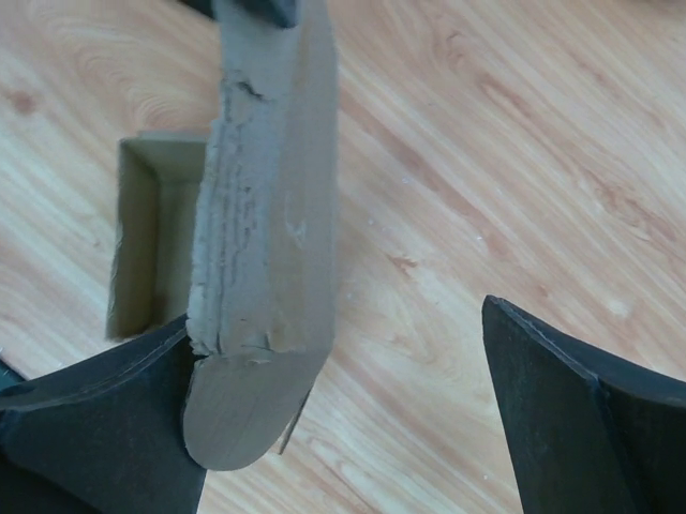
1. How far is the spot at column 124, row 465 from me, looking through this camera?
8.2cm
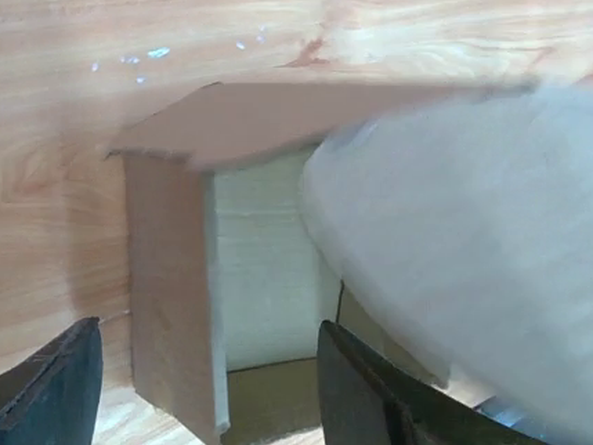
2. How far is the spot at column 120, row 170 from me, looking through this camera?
21.9cm
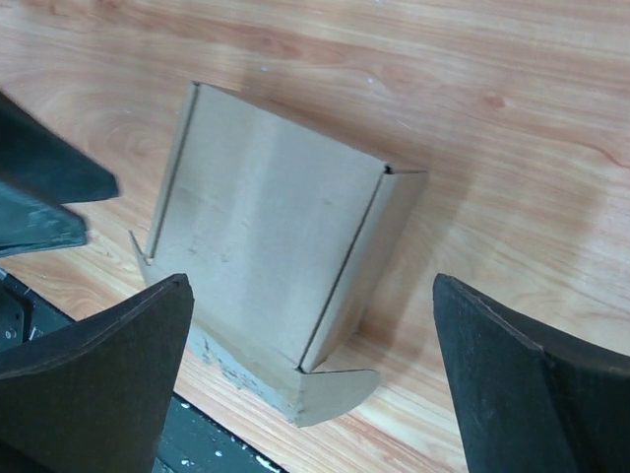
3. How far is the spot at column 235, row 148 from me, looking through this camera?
19.7cm
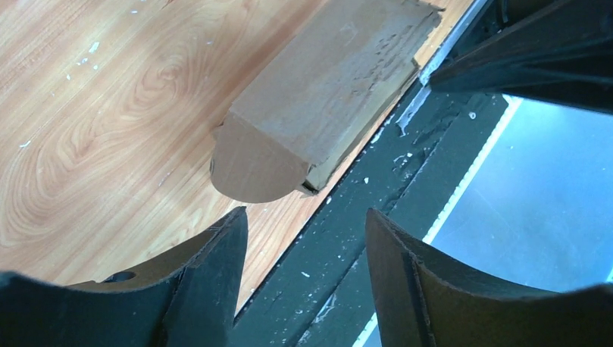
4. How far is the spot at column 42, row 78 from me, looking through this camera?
21.7cm
